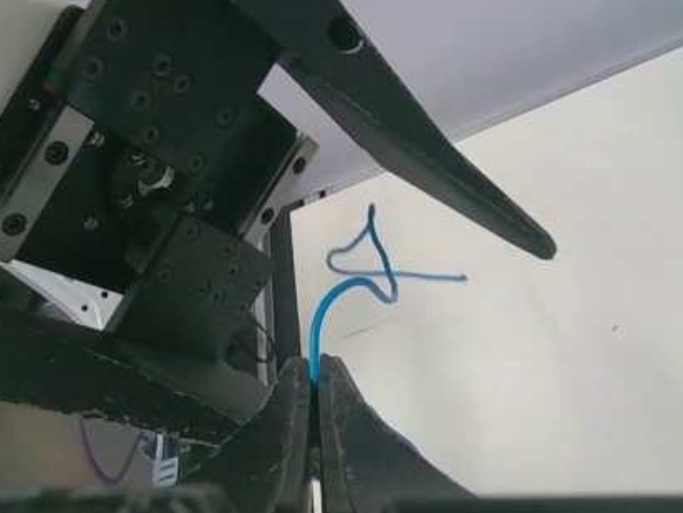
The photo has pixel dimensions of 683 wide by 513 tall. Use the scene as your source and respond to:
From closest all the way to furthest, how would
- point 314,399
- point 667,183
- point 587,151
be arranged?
1. point 314,399
2. point 667,183
3. point 587,151

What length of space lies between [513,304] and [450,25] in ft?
1.063

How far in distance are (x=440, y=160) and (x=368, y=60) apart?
3.1 cm

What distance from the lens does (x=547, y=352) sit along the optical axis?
1.720 feet

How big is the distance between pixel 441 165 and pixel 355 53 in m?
0.035

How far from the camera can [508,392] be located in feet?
1.692

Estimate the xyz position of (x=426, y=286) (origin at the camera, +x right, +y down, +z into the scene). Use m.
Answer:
(0.081, 0.029, 0.622)

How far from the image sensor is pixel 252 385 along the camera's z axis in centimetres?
20.0

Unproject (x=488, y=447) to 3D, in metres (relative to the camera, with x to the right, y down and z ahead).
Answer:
(0.113, 0.147, 0.494)

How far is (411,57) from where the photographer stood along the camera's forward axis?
2.408 feet

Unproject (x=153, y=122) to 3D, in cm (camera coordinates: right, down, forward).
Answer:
(-4.7, -3.4, 16.4)

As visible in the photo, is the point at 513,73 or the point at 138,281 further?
the point at 513,73

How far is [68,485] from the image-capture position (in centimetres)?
65.2

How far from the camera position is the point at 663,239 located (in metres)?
0.547

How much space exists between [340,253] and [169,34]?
0.548 m

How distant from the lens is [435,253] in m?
0.643

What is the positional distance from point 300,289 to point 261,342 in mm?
73

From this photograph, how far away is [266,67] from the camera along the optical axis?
0.584ft

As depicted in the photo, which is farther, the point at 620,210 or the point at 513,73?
the point at 513,73

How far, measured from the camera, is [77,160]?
0.550ft

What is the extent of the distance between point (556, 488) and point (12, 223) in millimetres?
416

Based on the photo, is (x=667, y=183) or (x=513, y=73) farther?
(x=513, y=73)

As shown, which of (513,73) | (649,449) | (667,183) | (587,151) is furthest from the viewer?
(513,73)
